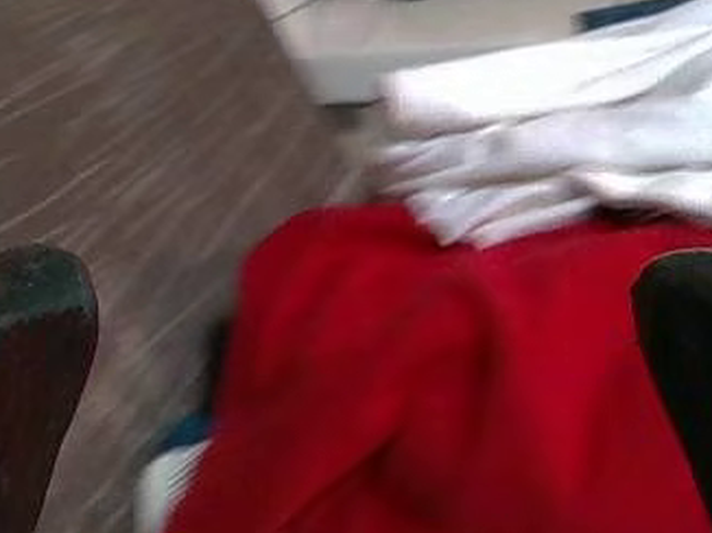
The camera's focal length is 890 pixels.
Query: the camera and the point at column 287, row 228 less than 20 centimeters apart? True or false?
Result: False
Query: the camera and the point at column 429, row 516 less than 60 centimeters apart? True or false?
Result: True
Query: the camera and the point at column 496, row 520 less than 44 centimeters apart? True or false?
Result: True
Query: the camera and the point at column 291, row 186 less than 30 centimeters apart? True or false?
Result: False
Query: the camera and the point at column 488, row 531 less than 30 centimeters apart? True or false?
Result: True
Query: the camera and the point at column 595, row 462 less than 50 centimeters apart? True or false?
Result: True
